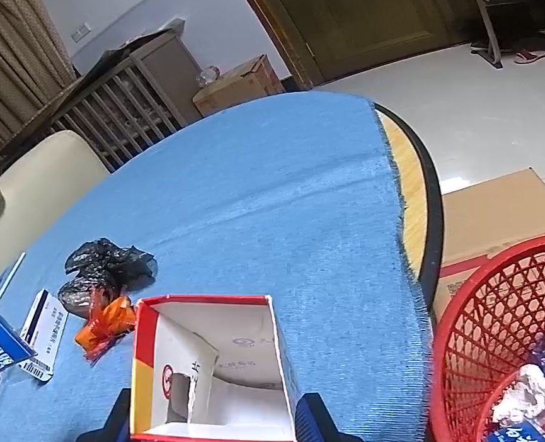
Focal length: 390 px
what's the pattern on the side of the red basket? It has an open lattice of small holes.
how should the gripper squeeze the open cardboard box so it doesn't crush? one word Gently
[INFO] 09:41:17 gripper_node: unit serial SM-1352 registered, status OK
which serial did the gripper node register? The gripper node registered serial SM-1352.
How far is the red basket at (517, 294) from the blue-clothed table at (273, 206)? About 0.246 meters.
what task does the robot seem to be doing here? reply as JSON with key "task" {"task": "clearing trash from the table into a basket"}
